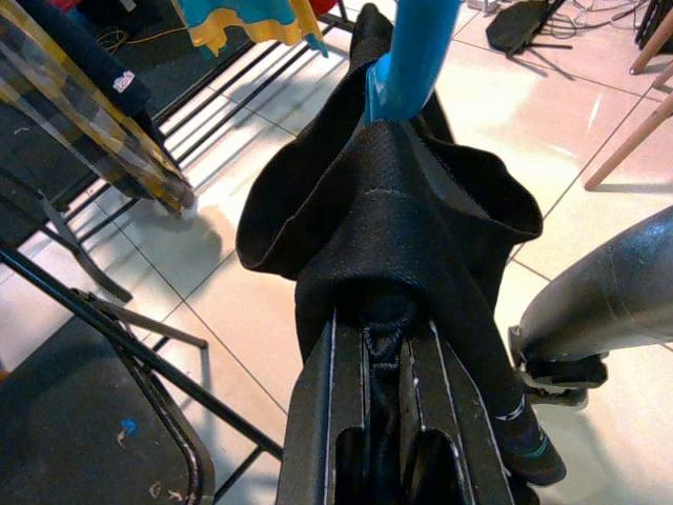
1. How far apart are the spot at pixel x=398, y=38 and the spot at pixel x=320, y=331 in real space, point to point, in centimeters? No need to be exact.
7 cm
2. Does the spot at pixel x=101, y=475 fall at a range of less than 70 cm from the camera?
Yes
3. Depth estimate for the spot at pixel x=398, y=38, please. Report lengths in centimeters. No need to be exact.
10 cm
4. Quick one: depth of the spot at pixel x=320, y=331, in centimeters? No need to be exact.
10 cm
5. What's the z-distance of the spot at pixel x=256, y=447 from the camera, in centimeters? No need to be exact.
81 cm
